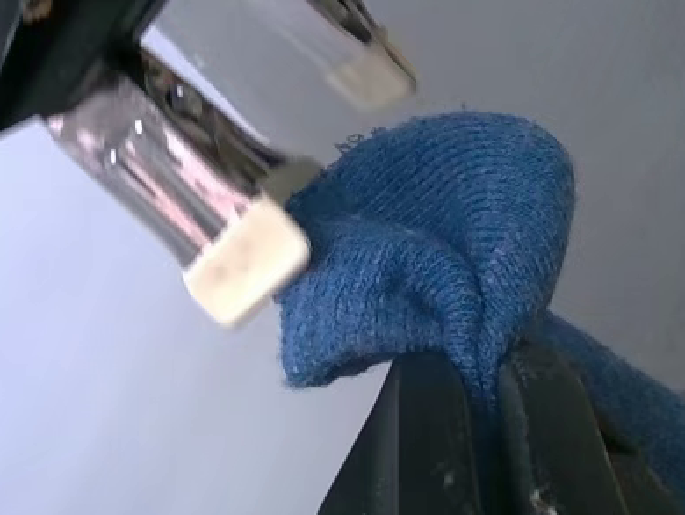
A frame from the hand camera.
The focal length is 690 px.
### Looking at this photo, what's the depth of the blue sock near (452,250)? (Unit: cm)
9.4

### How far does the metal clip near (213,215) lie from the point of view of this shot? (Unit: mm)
112

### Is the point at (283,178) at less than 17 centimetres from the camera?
Yep.

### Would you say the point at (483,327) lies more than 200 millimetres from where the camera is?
Nope.

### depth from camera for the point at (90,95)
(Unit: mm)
110

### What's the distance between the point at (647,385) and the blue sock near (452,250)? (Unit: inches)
1.5

